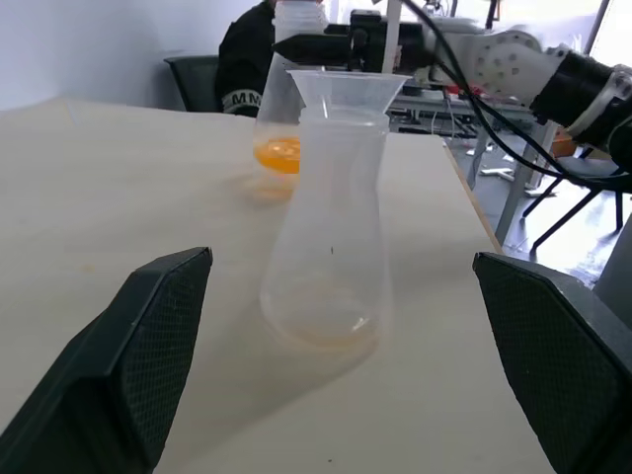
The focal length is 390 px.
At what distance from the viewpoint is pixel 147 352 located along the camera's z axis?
64 millimetres

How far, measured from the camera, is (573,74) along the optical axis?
0.32 meters

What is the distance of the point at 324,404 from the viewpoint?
0.20 m

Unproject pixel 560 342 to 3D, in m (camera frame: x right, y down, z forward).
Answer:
(0.044, 0.018, 0.068)

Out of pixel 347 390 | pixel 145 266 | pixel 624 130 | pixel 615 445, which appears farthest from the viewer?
pixel 624 130

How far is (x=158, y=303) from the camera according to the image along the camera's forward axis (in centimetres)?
6.9

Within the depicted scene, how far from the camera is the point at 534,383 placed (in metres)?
0.07

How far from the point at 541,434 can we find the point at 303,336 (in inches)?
6.71

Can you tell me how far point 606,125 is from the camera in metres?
0.33

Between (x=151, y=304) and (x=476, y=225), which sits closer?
(x=151, y=304)

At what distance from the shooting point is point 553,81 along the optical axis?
0.33 m

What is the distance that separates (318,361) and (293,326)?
2.9 centimetres

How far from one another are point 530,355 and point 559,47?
1.174ft

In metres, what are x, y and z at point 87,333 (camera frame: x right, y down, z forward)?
(-0.036, 0.015, 0.061)

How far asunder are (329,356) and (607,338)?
0.580 feet

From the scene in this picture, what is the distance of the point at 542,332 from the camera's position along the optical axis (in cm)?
7.3

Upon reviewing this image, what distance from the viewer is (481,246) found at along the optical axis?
36.7cm

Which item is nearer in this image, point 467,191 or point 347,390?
point 347,390

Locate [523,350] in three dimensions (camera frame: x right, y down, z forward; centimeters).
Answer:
(4.3, 2.3, 7.9)

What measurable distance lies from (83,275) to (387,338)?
0.22 metres

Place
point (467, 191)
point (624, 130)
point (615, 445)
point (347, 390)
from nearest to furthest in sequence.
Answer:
1. point (615, 445)
2. point (347, 390)
3. point (624, 130)
4. point (467, 191)

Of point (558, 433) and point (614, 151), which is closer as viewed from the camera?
point (558, 433)
